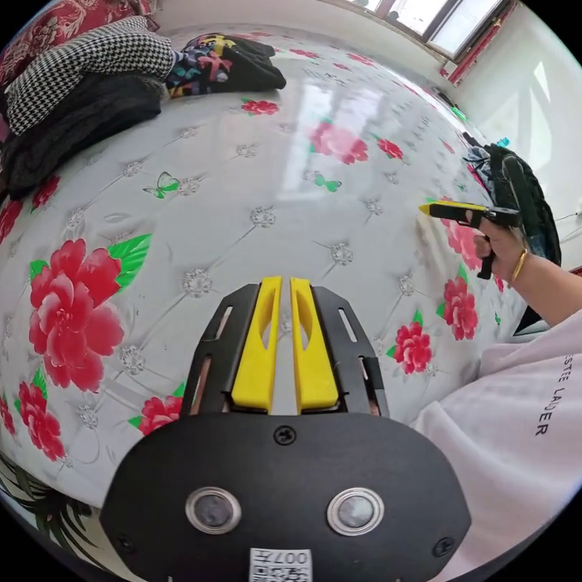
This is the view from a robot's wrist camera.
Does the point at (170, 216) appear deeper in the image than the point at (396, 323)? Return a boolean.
false
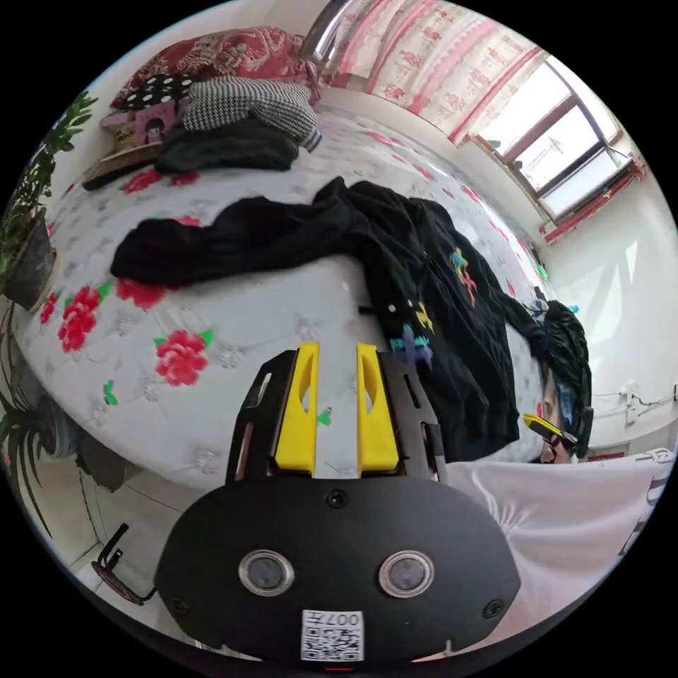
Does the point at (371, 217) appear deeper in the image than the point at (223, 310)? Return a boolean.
true
